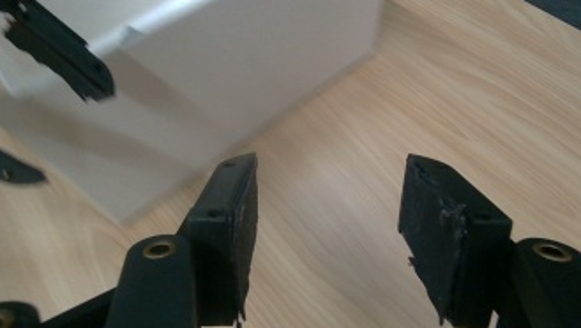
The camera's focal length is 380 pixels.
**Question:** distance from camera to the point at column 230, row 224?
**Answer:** 7.3 centimeters

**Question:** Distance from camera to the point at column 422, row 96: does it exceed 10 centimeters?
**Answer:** yes

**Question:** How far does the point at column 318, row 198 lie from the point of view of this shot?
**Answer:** 30.1 centimeters

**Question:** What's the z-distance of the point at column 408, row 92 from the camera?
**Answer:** 35.1 centimeters

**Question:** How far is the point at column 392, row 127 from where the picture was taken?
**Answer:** 33.2 centimeters

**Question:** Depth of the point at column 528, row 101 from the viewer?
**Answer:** 34.1 centimeters

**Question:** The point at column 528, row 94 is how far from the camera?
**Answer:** 34.5 centimeters

